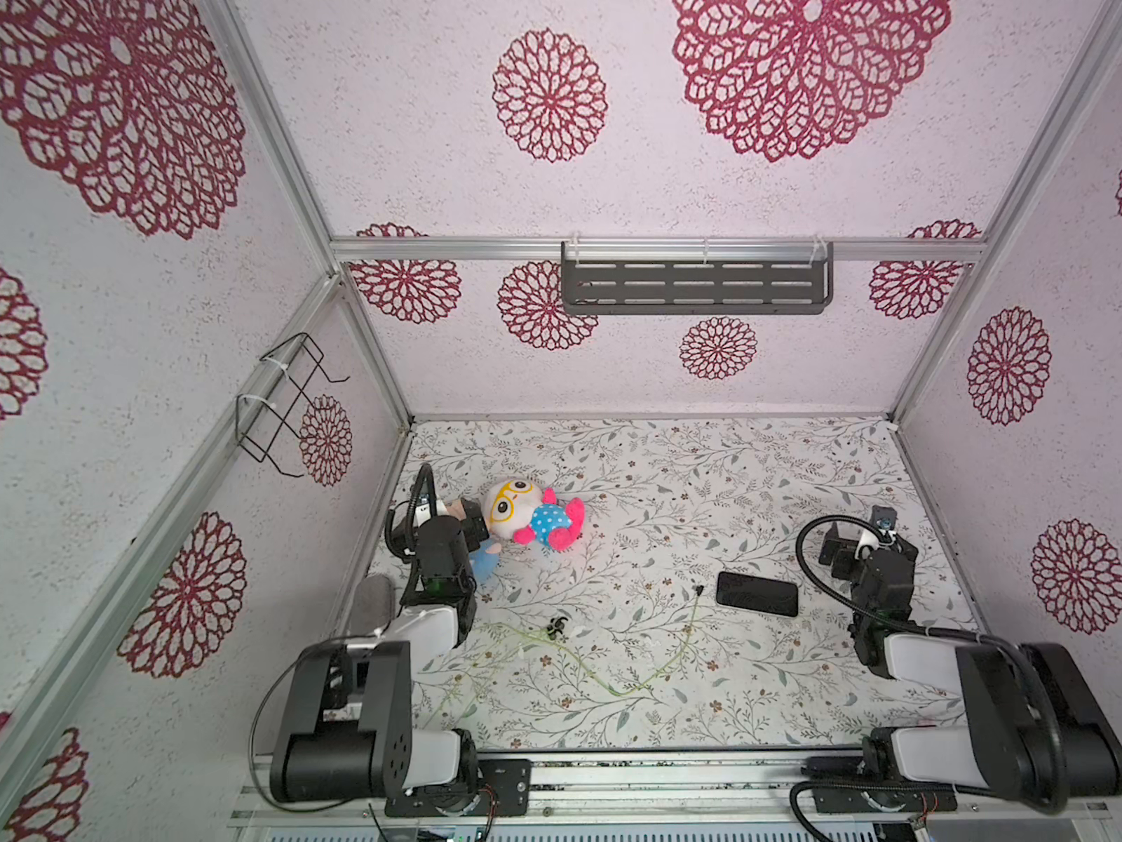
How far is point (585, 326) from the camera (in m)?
1.101
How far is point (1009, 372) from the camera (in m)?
0.933
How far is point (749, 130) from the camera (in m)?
0.818
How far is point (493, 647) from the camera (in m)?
0.888
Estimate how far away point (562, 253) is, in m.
0.916
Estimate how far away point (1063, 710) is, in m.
0.476
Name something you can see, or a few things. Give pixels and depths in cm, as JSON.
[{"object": "black smartphone", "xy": [731, 586], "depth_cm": 97.9}]
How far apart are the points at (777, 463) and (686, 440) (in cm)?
20.7
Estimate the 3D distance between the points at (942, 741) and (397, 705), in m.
0.559
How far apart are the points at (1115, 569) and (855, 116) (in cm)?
76.5
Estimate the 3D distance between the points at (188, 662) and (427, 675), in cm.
31.6
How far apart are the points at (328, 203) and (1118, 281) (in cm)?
122.3
